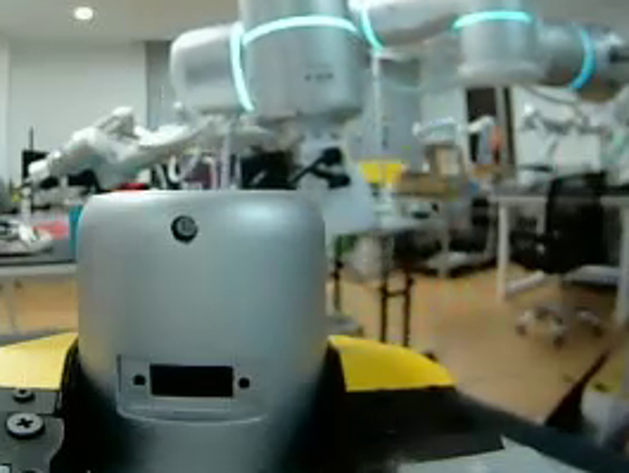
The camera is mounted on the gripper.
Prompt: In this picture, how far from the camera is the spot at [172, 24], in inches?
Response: 176.1 inches.

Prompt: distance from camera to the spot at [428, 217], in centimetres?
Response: 245.0 centimetres.

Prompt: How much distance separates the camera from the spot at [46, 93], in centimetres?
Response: 416.4 centimetres.

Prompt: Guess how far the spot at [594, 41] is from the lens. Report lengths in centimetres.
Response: 76.8 centimetres.

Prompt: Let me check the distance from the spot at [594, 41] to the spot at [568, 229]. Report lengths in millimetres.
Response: 2038 millimetres.

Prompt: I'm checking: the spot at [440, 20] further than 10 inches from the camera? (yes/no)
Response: Yes.

